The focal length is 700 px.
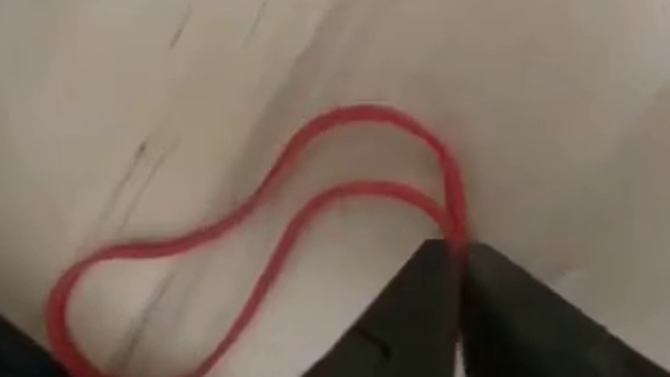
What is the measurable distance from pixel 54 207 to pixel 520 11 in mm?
82

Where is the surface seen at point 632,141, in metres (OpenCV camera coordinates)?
(0.041, -0.007, 0.094)

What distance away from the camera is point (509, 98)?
9.7 centimetres

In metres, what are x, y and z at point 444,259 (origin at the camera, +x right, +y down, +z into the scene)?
(0.015, 0.010, 0.097)

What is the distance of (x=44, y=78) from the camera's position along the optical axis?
116 mm

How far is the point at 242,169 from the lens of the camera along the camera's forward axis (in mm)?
110

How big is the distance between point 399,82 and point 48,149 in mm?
60

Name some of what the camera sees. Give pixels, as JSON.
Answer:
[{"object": "thin red rubber band", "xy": [238, 242]}]

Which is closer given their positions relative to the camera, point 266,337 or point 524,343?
point 524,343

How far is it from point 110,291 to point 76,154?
0.024 meters

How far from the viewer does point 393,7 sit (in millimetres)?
98

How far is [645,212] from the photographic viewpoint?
9.6 cm

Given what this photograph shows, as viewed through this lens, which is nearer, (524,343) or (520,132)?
(524,343)

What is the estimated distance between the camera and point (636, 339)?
0.331 feet

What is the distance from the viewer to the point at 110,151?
11.6cm

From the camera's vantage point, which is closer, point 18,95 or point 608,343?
point 608,343

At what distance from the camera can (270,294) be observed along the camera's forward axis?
11.5cm

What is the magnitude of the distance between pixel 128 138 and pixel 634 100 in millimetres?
77
